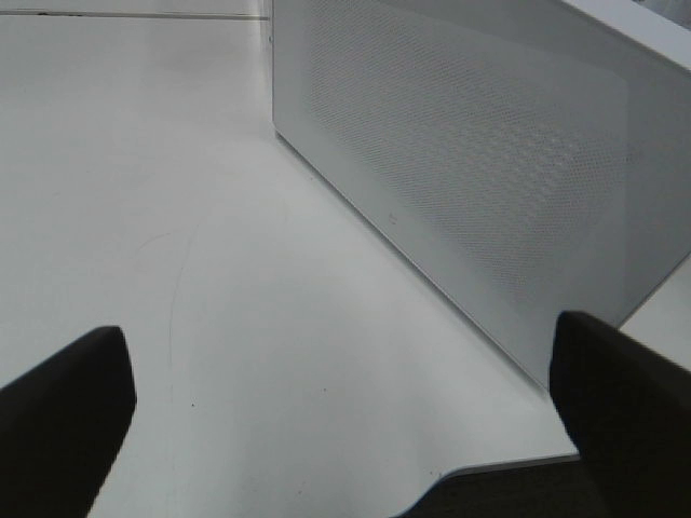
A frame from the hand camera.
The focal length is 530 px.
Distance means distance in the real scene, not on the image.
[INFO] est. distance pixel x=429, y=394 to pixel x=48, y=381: 0.317 m
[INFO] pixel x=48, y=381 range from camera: 0.093 m
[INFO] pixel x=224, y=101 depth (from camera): 0.585 m
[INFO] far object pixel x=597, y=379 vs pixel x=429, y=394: pixel x=429, y=394
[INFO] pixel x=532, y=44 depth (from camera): 0.269 m
